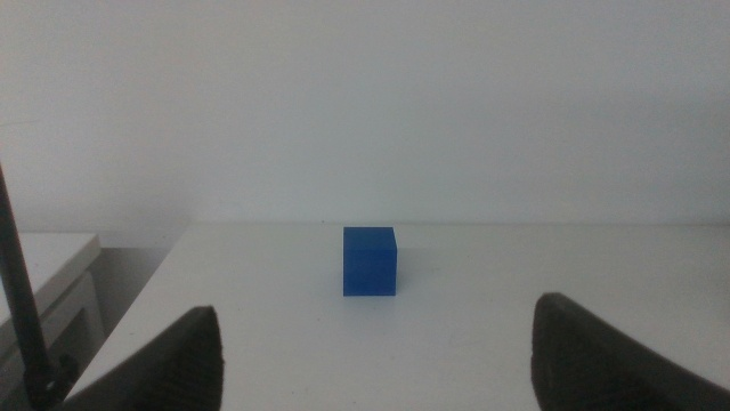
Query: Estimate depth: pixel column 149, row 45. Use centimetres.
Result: Approximately 57.1 centimetres.
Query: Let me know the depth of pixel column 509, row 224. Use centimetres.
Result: Estimated at 65.4 centimetres.
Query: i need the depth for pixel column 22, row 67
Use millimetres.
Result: Estimated at 580 millimetres.
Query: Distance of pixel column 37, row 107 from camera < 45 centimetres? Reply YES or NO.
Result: NO
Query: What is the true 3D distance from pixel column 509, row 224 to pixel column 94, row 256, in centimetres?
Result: Approximately 50.3 centimetres.
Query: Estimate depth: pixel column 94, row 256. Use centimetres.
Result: Looks like 60.9 centimetres.
